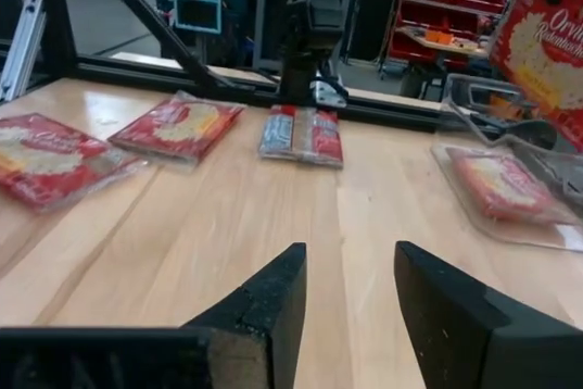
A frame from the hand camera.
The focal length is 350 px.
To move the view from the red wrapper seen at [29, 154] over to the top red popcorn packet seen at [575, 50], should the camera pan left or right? right
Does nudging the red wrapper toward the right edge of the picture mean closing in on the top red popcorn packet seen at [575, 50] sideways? yes
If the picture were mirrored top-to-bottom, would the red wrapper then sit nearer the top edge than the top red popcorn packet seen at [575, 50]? yes
